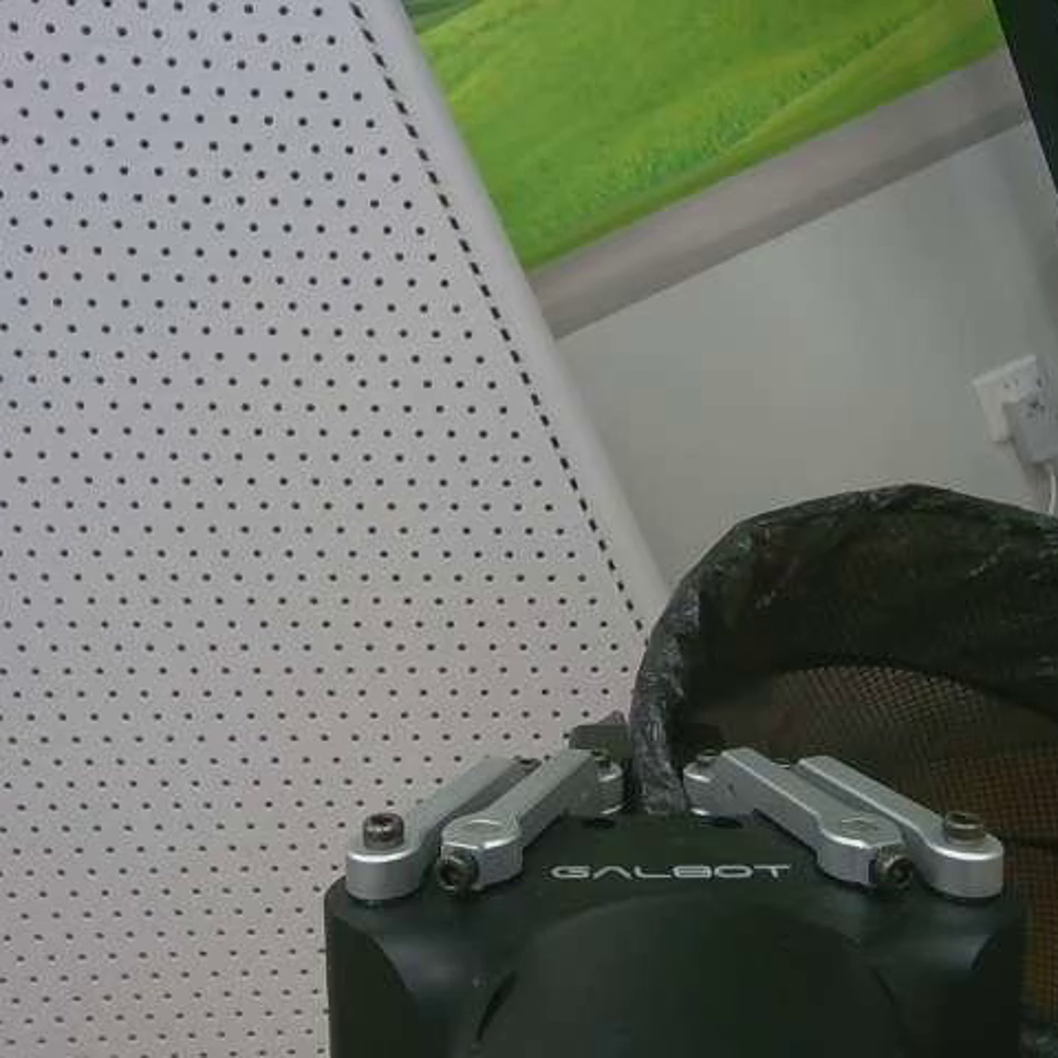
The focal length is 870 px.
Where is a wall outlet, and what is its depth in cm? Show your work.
Position in the image: (1015, 380)
Edges: (983, 410), (1046, 389)
Size in the image = √((1046 − 983)² + (410 − 389)²) = 66 px
Real size ≈ 7.7 cm
Depth = focal length × real size / size in the image = 870 × 7.7 / 66 = 101.5 cm
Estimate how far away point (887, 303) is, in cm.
105.9
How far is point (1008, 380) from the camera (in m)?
1.07
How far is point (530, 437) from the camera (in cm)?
53.6
